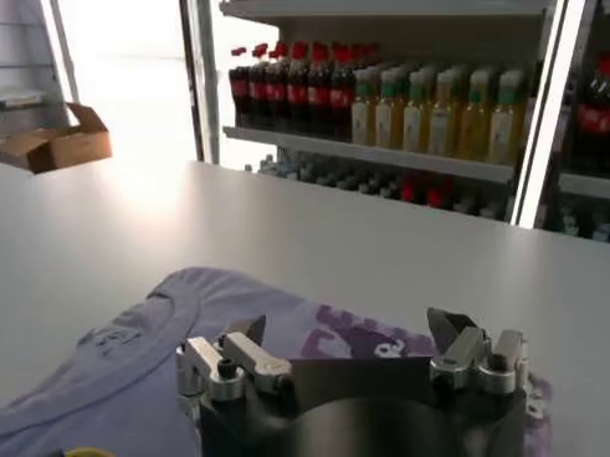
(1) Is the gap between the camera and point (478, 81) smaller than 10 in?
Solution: No
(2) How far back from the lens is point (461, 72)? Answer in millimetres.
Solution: About 1002 mm from the camera.
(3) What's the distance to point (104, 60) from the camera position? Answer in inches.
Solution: Somewhere near 100.1 in.
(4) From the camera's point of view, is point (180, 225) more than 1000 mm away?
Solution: No
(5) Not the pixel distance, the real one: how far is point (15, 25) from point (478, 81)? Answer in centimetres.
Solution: About 289.3 cm.
